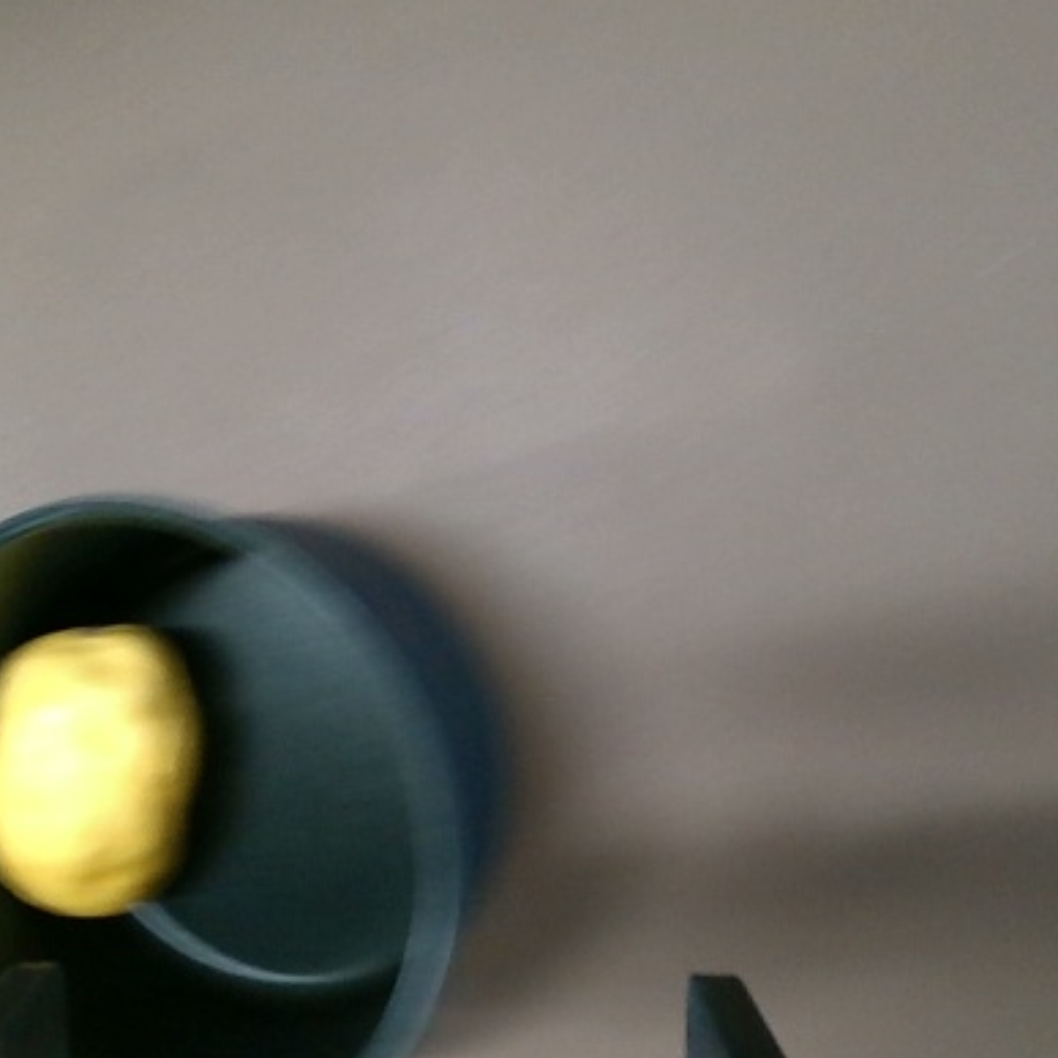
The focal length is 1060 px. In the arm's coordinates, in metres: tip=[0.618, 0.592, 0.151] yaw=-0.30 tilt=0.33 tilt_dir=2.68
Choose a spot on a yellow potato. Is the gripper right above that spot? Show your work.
Yellow potato: pixel (85, 748)
Spot straight below the gripper: (584, 774)
Offset right in the image ≈ -0.140 m
Offset up in the image ≈ 0.011 m
Image right, in the arm's axes = (cos(yaw), sin(yaw)) = (cos(-0.30), sin(-0.30)) = (0.955, -0.296)
Image up, in the arm's axes = (-sin(yaw), cos(yaw)) = (0.296, 0.955)
Move = offset right × image right + offset up × image up = -0.140 × (0.955, -0.296) + 0.011 × (0.296, 0.955) = (-0.130, 0.052) m
Goal = tip + move = (0.618, 0.592) + (-0.130, 0.052) = (0.488, 0.644) m
Distance to move = √((-0.130)² + 0.052²) = 0.140 m
Lined up (within 0.02 m)? 0.140 ≥ 0.02, so no
